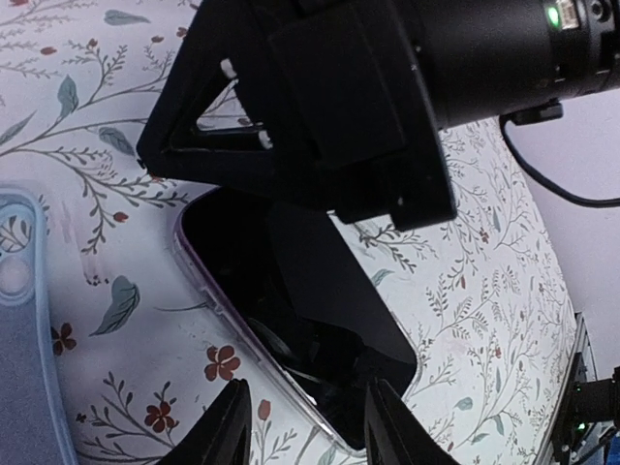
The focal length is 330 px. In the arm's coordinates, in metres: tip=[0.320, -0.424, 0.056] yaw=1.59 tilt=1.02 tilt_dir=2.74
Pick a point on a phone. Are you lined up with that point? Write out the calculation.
Phone: pixel (276, 268)
Spot straight below the gripper: (246, 387)
Error right in the picture ≈ 0.006 m
Error up in the picture ≈ 0.053 m
Picture right, in the arm's axes = (cos(yaw), sin(yaw)) = (cos(1.59), sin(1.59)) = (-0.019, 1.000)
Picture up, in the arm's axes = (-sin(yaw), cos(yaw)) = (-1.000, -0.019)
Move = error right * picture right + error up * picture up = 0.006 * (-0.019, 1.000) + 0.053 * (-1.000, -0.019) = (-0.053, 0.005) m
New position = tip + move = (0.320, -0.424) + (-0.053, 0.005) = (0.267, -0.419) m
Distance to move = sqrt((-0.053)^2 + 0.005^2) = 0.053 m
Lined up (within 0.02 m)? 0.053 >= 0.02, so no
